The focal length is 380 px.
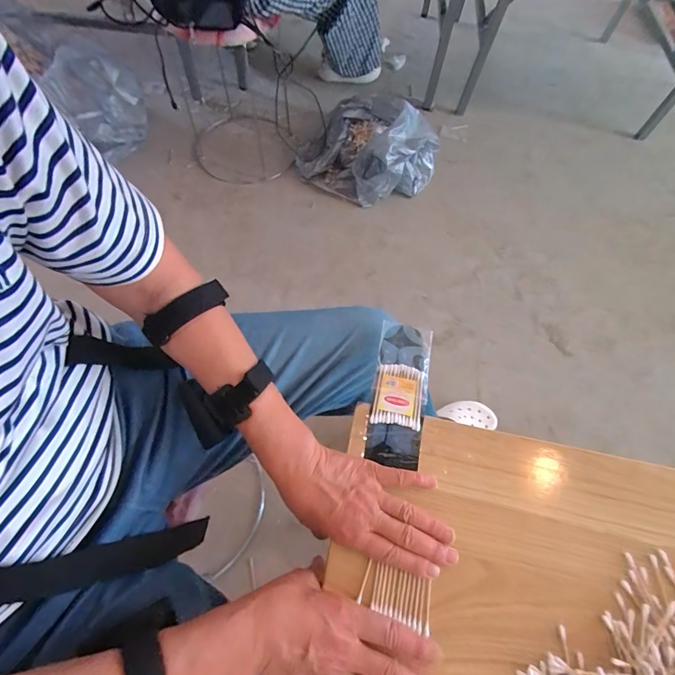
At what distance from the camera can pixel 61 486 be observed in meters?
0.288

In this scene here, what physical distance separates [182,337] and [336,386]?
8.49 inches

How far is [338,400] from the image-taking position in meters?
0.514

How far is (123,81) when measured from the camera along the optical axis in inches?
49.06

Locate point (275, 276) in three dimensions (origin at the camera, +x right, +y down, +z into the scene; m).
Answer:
(-0.191, -0.186, 1.154)

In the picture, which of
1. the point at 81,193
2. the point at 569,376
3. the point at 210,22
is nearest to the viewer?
the point at 81,193

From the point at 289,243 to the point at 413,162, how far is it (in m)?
0.475

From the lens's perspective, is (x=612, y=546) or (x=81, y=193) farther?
(x=612, y=546)

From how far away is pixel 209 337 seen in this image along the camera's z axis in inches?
13.03

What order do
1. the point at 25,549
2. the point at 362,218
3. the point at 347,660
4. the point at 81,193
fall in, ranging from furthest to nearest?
the point at 362,218 > the point at 347,660 > the point at 25,549 > the point at 81,193

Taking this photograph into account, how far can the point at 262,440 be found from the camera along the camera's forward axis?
34.3 cm

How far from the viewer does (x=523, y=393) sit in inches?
37.66

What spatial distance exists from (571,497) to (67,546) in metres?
0.474

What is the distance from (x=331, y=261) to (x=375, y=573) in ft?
2.979

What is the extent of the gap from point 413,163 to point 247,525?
3.736 feet

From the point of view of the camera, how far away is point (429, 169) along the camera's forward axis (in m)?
1.272

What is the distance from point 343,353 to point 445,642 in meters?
0.303

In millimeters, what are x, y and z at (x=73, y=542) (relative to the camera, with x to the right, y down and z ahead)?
(-207, 161, 295)

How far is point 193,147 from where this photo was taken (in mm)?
1297

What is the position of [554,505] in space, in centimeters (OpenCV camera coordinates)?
(23.2, 17.9, 40.2)

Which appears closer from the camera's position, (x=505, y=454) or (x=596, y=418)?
(x=505, y=454)

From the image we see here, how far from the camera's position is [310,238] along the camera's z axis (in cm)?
119.0

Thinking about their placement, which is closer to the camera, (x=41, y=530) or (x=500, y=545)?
(x=41, y=530)
